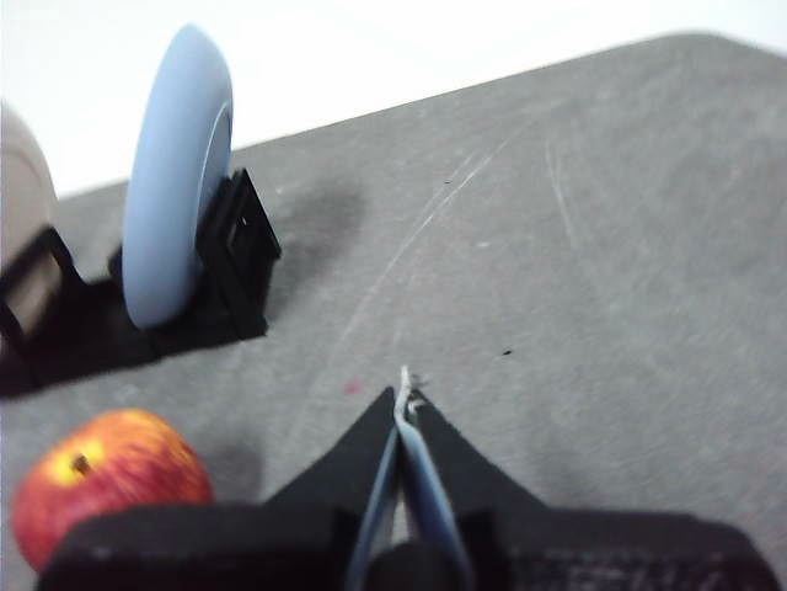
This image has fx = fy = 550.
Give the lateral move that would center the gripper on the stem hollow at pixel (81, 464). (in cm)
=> 13.2 to the left
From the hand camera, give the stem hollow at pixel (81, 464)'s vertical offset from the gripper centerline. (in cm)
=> 7.6 down
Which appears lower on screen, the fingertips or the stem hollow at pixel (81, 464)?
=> the stem hollow at pixel (81, 464)
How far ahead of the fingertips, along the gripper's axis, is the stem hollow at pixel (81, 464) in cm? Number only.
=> 7.3
